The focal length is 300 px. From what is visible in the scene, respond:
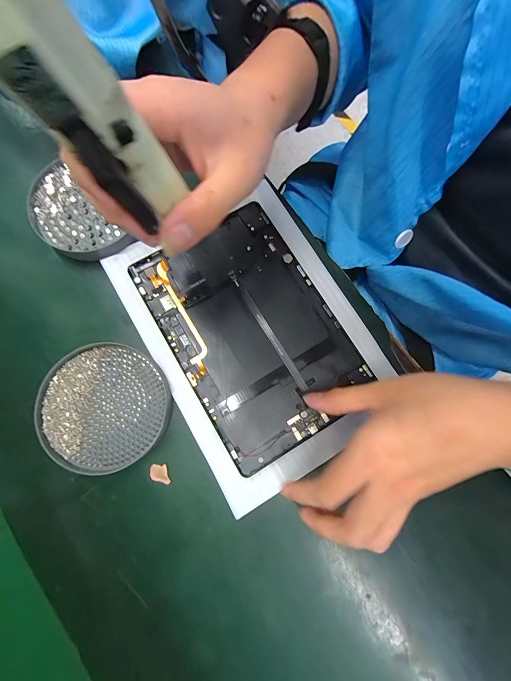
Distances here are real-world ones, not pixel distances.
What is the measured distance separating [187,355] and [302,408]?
0.122 m

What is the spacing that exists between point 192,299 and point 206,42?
53.7cm

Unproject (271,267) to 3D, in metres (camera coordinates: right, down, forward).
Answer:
(0.017, -0.077, 0.320)

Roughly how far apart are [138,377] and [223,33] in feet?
2.115

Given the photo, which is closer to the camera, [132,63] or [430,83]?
[430,83]

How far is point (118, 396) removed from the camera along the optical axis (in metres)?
0.284

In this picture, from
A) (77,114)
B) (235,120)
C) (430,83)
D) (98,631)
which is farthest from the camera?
(98,631)

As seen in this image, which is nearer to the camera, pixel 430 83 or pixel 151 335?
pixel 430 83

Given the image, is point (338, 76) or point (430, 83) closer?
point (430, 83)

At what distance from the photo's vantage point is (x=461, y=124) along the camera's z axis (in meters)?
0.202

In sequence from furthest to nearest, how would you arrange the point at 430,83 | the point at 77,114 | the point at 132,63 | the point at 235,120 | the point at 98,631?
the point at 132,63 → the point at 98,631 → the point at 430,83 → the point at 235,120 → the point at 77,114

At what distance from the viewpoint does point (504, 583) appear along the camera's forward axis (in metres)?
0.264

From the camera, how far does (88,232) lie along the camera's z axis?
1.032 ft

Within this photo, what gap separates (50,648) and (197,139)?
0.807 m

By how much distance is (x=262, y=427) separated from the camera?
286 millimetres

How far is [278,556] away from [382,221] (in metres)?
0.326

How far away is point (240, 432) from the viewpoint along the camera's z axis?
0.284 m

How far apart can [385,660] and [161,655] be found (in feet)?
0.604

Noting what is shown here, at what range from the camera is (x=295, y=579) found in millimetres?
263

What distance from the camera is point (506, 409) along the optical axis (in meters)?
0.187

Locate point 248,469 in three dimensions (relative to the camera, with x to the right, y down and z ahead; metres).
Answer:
(-0.007, 0.117, 0.276)

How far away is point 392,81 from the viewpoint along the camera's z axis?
0.756 feet

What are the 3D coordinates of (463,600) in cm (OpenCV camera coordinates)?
(17.8, 22.2, 26.0)
